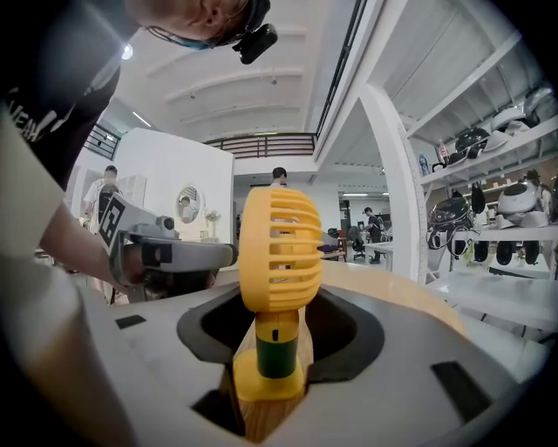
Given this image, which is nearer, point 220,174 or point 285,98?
point 220,174

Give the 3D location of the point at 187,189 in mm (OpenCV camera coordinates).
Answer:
(-1516, -508, 1873)

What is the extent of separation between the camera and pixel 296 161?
137.94 inches

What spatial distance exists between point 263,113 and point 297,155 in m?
3.69

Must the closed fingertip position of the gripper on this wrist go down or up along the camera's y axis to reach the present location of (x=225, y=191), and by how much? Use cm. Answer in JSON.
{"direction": "up", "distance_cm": 48.8}

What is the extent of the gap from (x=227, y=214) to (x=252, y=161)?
7.581 feet

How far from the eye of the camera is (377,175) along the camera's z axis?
3.65m

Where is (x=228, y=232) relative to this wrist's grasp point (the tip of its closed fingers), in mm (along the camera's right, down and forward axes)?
(-745, 134, 1742)

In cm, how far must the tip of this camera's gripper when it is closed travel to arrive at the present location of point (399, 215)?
133.2

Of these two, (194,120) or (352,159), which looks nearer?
(352,159)

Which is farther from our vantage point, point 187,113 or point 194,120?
point 194,120

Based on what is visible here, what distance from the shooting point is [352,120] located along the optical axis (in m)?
1.56

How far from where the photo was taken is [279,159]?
3527 mm

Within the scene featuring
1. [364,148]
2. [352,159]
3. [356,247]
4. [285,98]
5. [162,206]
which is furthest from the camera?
[285,98]

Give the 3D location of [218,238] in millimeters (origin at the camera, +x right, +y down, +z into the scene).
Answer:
(-913, 279, 1827)

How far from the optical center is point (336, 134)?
199.1 centimetres

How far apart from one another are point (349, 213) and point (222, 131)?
7642 millimetres

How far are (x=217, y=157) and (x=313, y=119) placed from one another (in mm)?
5007

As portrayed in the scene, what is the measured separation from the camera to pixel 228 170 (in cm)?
194.8

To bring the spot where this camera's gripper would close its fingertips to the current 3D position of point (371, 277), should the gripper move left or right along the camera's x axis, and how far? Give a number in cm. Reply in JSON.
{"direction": "right", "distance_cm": 23.2}

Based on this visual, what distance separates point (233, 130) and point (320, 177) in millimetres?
5484

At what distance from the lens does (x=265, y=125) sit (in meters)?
5.91

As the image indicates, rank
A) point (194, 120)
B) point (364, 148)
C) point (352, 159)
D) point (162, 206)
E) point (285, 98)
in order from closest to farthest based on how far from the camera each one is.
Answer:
point (162, 206)
point (364, 148)
point (352, 159)
point (285, 98)
point (194, 120)

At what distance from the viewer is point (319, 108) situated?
4198 millimetres

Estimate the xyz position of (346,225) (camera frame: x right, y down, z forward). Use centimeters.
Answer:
(276.3, 24.0, 511.5)

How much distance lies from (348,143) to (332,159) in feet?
1.98

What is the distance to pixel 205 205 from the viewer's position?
186.3cm
